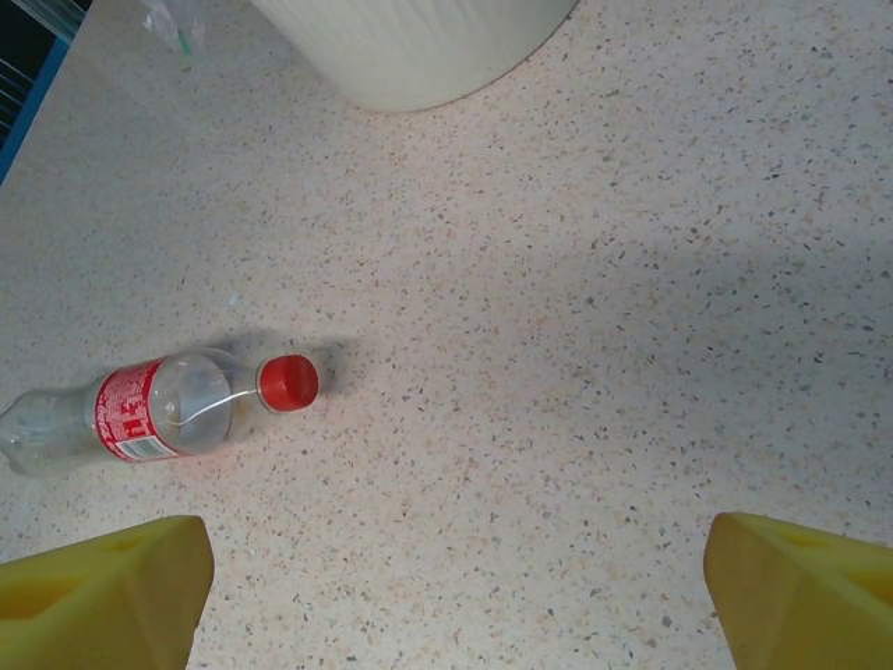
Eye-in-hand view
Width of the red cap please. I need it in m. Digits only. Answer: 0.031
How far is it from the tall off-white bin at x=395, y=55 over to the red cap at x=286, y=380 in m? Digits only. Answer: 0.199
